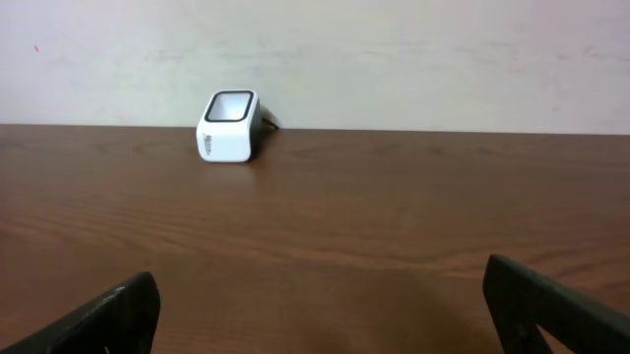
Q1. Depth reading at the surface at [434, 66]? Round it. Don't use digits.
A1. twenty inches

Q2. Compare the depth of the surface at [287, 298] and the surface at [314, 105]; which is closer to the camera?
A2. the surface at [287, 298]

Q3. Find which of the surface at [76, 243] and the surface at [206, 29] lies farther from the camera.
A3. the surface at [206, 29]

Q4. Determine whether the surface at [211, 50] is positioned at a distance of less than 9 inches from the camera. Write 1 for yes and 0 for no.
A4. 0

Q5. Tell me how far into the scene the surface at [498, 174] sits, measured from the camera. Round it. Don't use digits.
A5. eighteen inches

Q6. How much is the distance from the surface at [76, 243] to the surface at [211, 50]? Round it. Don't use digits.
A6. fifteen inches

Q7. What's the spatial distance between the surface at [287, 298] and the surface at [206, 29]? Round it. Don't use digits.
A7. nineteen inches

